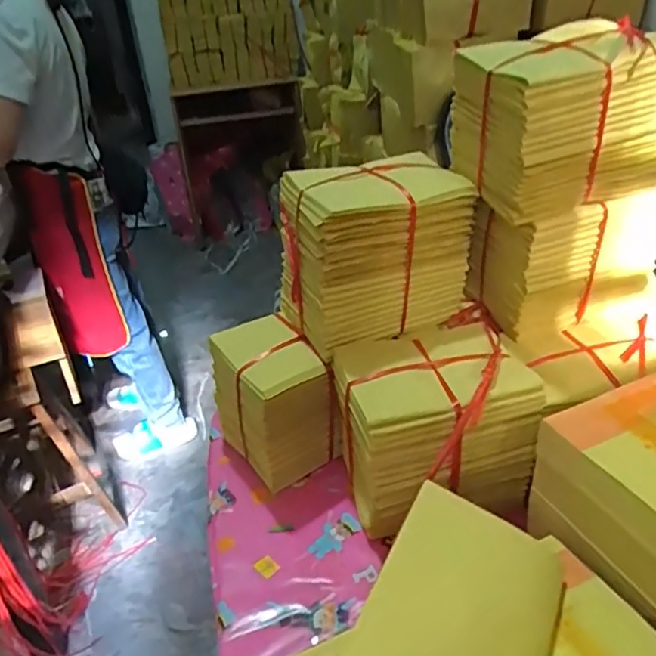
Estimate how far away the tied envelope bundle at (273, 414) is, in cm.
66.8
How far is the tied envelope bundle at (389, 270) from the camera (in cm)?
63.0
